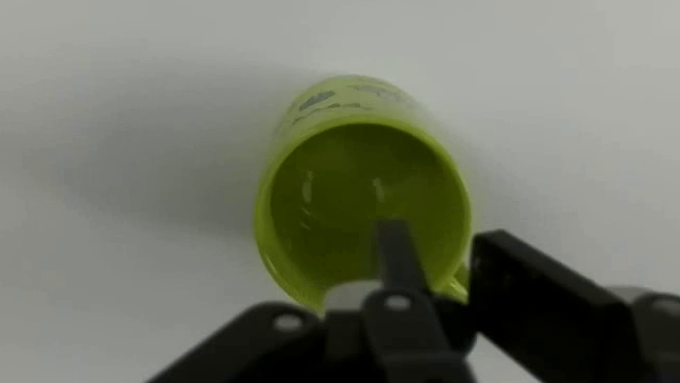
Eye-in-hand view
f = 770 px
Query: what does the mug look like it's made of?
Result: glazed ceramic
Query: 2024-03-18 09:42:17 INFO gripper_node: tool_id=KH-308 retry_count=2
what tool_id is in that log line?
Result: The tool_id is KH-308.
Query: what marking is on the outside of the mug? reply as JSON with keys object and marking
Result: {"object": "mug", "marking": "grey printed design"}
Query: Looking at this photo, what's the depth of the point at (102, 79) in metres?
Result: roughly 0.375 m
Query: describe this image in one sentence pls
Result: A yellow-green mug sits on a plain pale surface, with black gripper parts blurred in the foreground.
